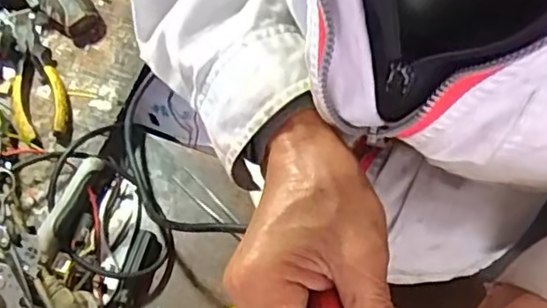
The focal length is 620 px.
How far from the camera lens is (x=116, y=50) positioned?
0.67 meters

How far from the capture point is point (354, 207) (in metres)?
0.29

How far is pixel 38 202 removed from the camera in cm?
58.8

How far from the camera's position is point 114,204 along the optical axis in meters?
0.61

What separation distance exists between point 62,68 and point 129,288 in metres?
0.25

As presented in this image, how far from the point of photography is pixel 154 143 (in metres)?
0.65

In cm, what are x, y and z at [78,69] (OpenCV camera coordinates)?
(-20.8, -9.0, 66.4)

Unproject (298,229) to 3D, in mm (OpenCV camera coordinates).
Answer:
(11, 35, 285)

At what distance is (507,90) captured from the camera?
0.803ft

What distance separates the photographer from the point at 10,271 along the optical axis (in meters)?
0.53

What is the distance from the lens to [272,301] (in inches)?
10.56

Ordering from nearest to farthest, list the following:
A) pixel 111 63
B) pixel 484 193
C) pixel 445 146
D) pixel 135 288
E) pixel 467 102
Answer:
1. pixel 467 102
2. pixel 445 146
3. pixel 484 193
4. pixel 135 288
5. pixel 111 63

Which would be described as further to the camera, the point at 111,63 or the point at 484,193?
the point at 111,63

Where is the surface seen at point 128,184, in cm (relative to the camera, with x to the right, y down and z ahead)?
(-14.9, 3.2, 62.8)

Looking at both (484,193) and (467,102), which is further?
(484,193)

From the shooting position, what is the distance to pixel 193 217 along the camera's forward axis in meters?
0.61

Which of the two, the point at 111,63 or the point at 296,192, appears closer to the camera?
the point at 296,192

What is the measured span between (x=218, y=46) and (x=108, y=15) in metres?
0.40

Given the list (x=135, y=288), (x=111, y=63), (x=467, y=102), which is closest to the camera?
(x=467, y=102)

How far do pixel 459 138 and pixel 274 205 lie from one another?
0.09m

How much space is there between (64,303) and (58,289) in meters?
0.01

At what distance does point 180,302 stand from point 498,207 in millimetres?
303

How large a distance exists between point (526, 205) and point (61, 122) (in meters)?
0.43
